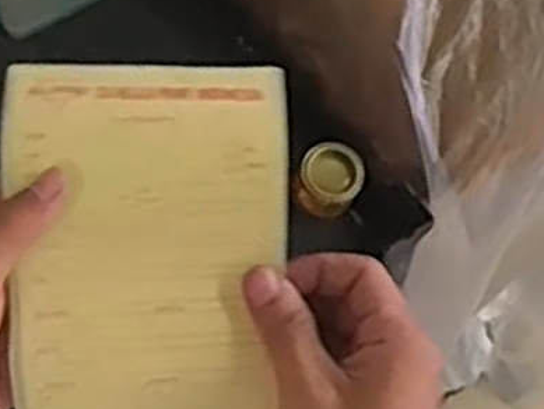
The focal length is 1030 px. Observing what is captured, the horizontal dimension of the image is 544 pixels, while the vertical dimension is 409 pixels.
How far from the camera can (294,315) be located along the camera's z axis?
0.404m

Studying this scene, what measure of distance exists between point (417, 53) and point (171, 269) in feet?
0.905

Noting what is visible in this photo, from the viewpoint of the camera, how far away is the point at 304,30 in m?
0.666

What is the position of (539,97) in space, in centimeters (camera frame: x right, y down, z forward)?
(16.3, -6.5, 64.8)

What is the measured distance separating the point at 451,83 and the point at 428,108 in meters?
0.020

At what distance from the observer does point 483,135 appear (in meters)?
0.645

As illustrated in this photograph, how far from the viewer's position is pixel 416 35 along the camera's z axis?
0.624m

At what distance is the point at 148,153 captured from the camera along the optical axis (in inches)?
15.90

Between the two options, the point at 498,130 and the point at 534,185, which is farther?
the point at 534,185

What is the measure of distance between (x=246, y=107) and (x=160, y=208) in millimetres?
53

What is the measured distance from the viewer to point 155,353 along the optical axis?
41.5cm

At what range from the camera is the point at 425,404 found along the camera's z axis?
400mm

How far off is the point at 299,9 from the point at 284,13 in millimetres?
13

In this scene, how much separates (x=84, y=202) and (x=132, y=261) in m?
0.030

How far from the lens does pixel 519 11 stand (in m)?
0.635

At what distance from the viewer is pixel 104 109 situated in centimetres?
40.5

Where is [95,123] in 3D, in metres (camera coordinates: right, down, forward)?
(-0.070, -0.032, 0.403)

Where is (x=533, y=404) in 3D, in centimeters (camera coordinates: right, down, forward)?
(37.7, 28.9, 149.9)

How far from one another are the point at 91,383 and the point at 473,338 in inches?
42.22
